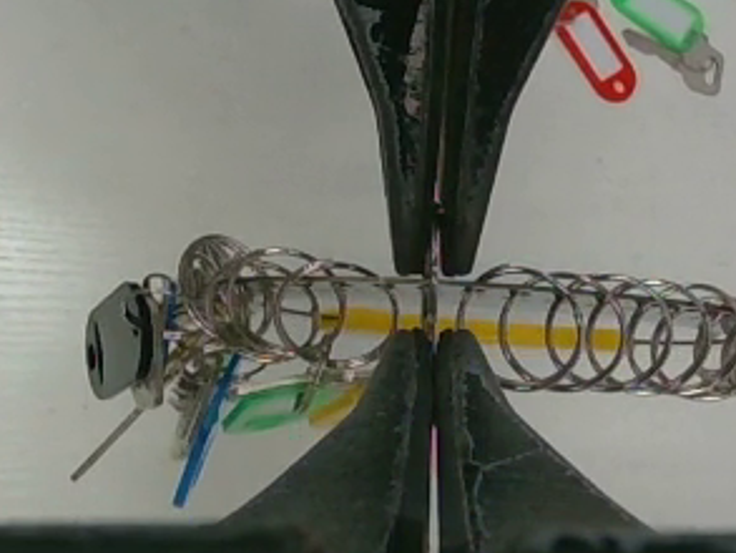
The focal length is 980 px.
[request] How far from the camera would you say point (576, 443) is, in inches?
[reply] 14.6 in
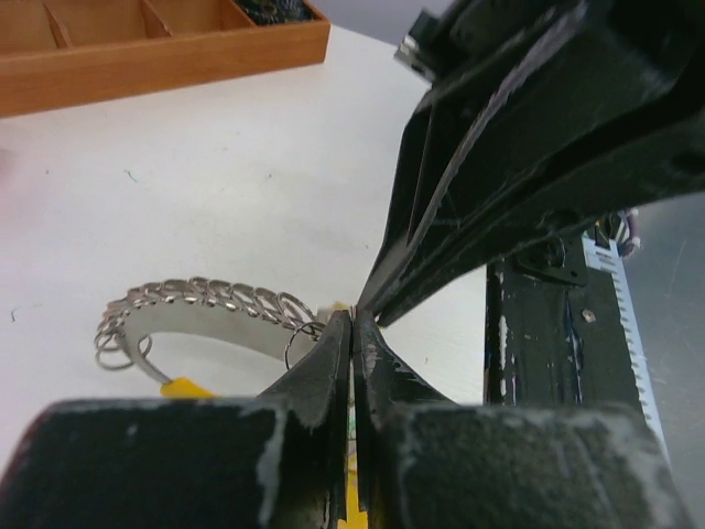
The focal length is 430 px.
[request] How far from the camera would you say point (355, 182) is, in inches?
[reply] 15.7 in
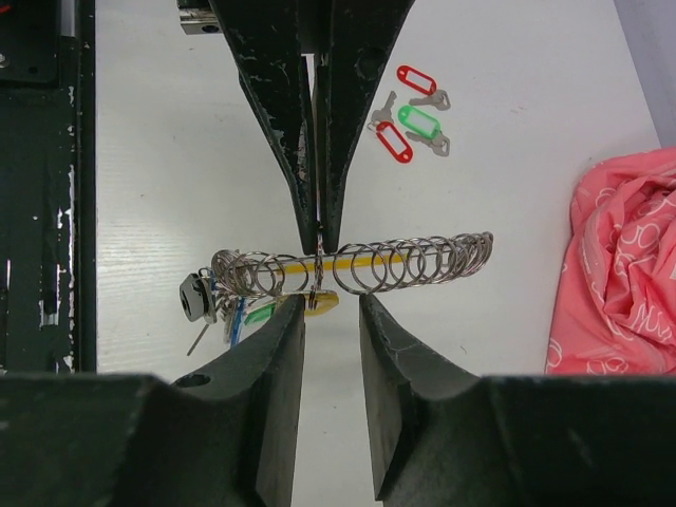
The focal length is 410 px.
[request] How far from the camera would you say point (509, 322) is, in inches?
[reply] 16.2 in
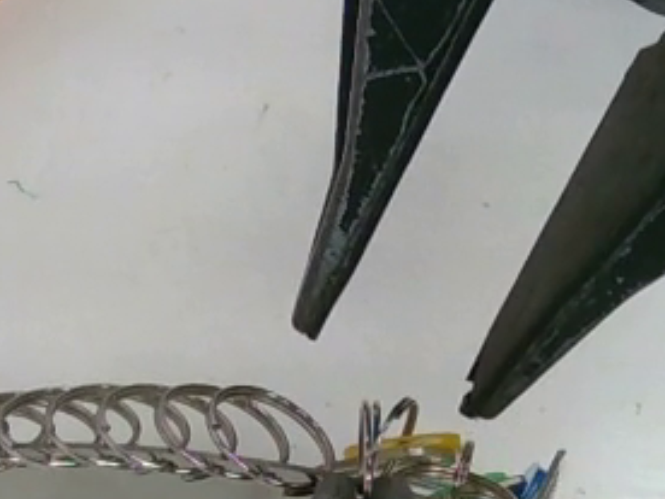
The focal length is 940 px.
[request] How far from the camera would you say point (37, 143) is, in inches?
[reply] 17.0 in
